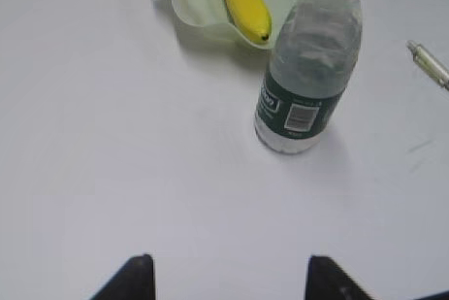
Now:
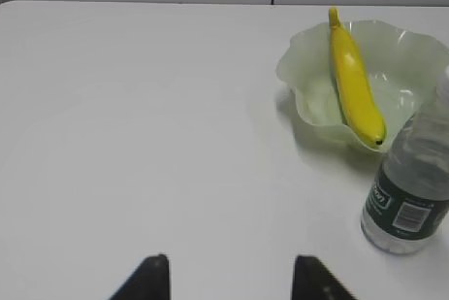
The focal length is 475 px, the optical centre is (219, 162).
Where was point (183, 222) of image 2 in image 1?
[62, 156]
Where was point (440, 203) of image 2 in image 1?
[328, 100]
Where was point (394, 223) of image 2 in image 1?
[285, 125]
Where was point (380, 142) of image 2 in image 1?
[266, 37]
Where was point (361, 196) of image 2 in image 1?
[252, 98]
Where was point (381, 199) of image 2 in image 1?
[271, 102]
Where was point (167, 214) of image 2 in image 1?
[41, 149]
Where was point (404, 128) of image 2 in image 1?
[288, 21]
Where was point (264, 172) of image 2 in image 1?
[147, 84]
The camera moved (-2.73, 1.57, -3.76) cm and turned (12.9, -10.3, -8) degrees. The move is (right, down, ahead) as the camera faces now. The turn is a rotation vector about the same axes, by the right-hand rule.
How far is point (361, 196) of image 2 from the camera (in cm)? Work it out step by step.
In image 1: (252, 98)
Lens distortion: small
Without the rotation = (252, 98) rotated by (-12.9, 10.3, 8) degrees = (341, 217)
Disparity in y = 217 - 196 = 21 px
Pixels from centre = 217 - 162 = 55 px
Depth = (focal length * move down - pixels from centre * move ahead) / disparity = (475 * 1.57 - 55 * (-3.76)) / 21 = (745.75 - (-206.8)) / 21 = 952.55 / 21 = 45.4 cm
